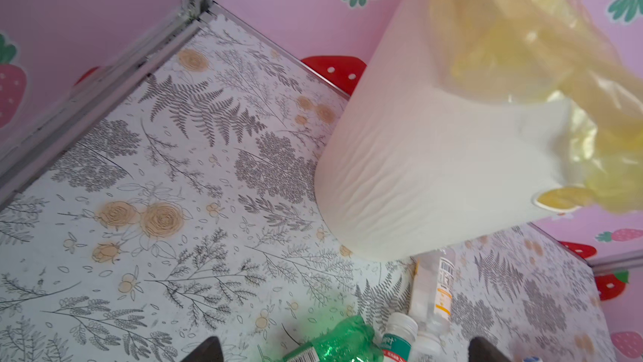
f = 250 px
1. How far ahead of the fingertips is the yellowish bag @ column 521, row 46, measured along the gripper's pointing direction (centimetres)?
around 8.4 centimeters
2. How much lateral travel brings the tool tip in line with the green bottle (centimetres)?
1.2 centimeters left
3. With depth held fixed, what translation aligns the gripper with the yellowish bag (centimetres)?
8.9 centimeters right / 9.8 centimeters up
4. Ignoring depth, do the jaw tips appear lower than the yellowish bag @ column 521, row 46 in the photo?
yes
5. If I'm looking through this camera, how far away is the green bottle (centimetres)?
around 26.1 centimeters
